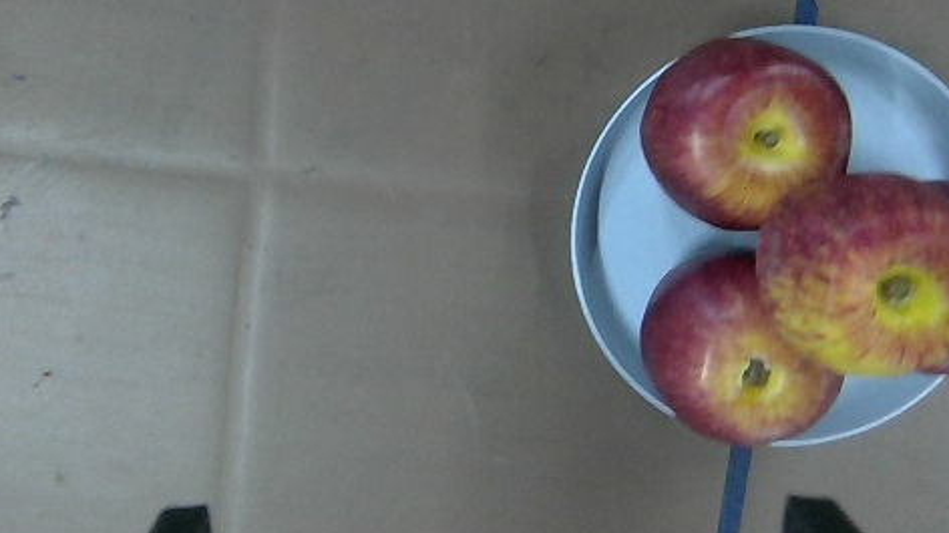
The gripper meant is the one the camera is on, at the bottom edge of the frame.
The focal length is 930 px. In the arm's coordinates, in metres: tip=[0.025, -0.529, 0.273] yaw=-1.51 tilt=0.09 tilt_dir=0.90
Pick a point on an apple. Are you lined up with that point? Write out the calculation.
Apple: at (746, 121)
Spot straight below the gripper: (488, 290)
Offset right in the image ~ 0.098 m
Offset up in the image ~ 0.073 m
Image right, in the arm's axes = (cos(yaw), sin(yaw)) = (cos(-1.51), sin(-1.51)) = (0.061, -0.998)
Image up, in the arm's axes = (-sin(yaw), cos(yaw)) = (0.998, 0.061)
Move = offset right * image right + offset up * image up = 0.098 * (0.061, -0.998) + 0.073 * (0.998, 0.061) = (0.079, -0.093) m
Goal = tip + move = (0.025, -0.529) + (0.079, -0.093) = (0.104, -0.622) m
Distance to move = sqrt(0.079**2 + (-0.093)**2) = 0.122 m
Lined up (within 0.02 m)? 0.122 >= 0.02, so no
